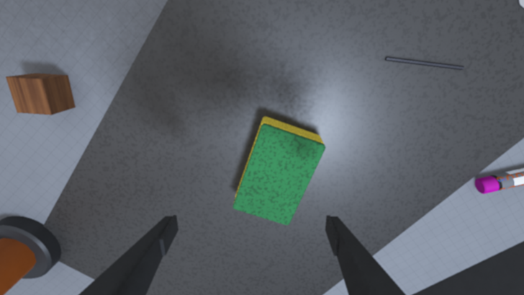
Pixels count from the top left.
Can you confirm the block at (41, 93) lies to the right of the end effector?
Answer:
No.
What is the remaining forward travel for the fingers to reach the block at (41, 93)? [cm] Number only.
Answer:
8.7
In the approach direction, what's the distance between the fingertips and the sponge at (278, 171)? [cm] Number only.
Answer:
8.3
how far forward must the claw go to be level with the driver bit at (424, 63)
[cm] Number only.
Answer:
10.3
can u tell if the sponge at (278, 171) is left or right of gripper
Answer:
right
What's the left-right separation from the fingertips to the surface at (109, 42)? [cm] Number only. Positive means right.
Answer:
-14.3
